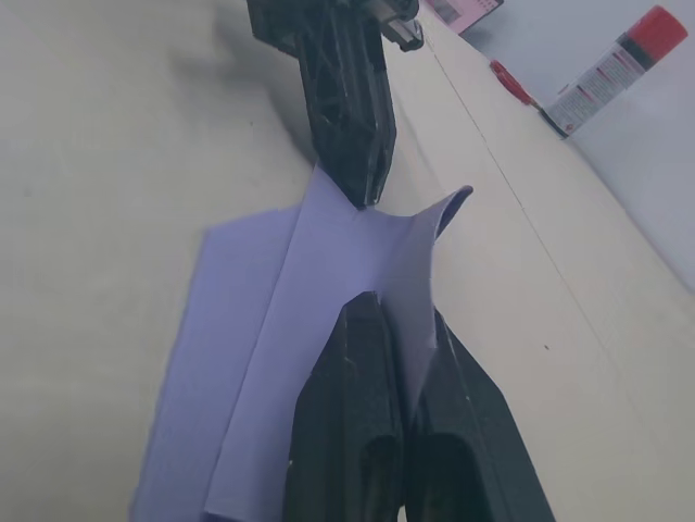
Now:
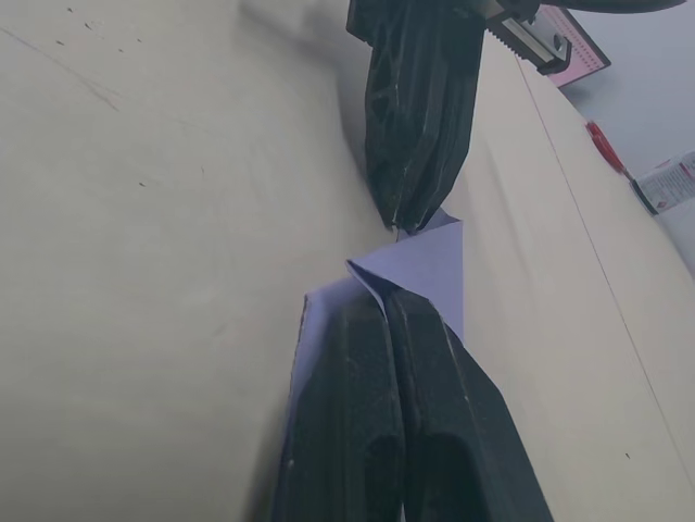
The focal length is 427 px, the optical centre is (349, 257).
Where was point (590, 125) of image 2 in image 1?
[493, 64]
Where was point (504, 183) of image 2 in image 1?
[418, 134]
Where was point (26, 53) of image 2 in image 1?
out of view
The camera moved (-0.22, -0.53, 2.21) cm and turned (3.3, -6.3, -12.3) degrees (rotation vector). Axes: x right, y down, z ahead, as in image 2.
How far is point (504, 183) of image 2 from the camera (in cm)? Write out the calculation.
Same point in image 1: (418, 134)
Lens distortion: small
With the camera's turn undone = (418, 134) rotated by (-3.3, 6.3, 12.3) degrees = (488, 180)
Shift in x = 488 − 504 = -16 px
Pixels from centre = 488 − 349 = 139 px
Depth = (focal length × move right − pixels from centre × move ahead) / shift = (427 × (-0.22) − 139 × 2.21) / (-16) = (-93.94 − 307.19) / (-16) = -401.13 / (-16) = 25.1 cm
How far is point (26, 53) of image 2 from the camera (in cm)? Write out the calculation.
Same point in image 1: out of view, so can't triangulate
Estimated depth ≈ 8.9 cm
